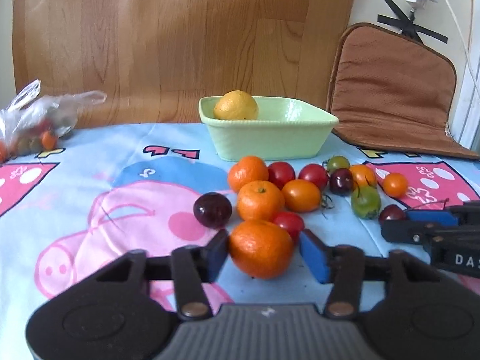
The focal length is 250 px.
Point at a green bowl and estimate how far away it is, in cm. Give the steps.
Position in the image: (271, 140)
Endpoints: (207, 129), (333, 128)
Apparent size = √((333 - 207)² + (129 - 128)²) = 126 px
Actual size ≈ 14.9 cm
Distance from the camera = focal length × actual size / apparent size = 250 × 14.9 / 126 = 29.6 cm
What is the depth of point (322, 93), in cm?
47.5
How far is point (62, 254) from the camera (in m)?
0.13
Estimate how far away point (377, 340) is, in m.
0.04
